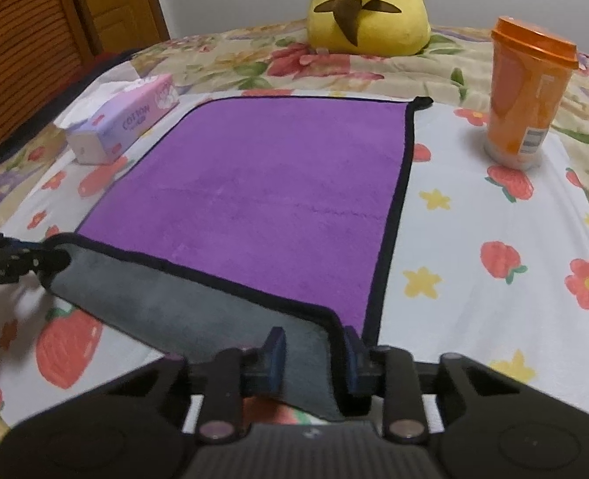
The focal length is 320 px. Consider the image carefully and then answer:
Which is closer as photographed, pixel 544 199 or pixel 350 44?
pixel 544 199

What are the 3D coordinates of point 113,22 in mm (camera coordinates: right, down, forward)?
(-956, -1139, 1206)

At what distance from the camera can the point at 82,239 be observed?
0.24 m

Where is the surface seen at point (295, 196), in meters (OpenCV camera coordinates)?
(0.001, -0.034, 0.253)

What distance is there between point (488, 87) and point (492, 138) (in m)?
0.24

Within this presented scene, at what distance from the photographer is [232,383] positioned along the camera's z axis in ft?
0.24

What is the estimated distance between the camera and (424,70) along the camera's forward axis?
0.46m

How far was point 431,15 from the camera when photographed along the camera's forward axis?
114.0cm

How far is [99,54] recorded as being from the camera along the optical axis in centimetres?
73.5

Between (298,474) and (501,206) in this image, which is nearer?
(298,474)

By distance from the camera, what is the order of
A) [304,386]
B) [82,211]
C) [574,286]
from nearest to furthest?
[304,386], [574,286], [82,211]

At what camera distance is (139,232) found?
0.26 metres

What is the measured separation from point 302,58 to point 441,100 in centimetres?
26.9

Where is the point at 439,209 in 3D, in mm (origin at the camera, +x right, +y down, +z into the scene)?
(109, -24, 228)

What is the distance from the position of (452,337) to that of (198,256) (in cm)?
17.7

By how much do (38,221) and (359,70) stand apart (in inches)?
20.71

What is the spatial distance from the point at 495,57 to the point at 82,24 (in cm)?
103.2

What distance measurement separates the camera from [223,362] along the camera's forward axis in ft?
0.28

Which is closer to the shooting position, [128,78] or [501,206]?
[501,206]

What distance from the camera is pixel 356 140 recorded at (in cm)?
29.4

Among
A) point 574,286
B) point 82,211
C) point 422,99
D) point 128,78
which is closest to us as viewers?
point 574,286

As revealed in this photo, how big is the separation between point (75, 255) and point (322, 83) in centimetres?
40.9

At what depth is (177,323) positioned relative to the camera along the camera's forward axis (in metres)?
0.18
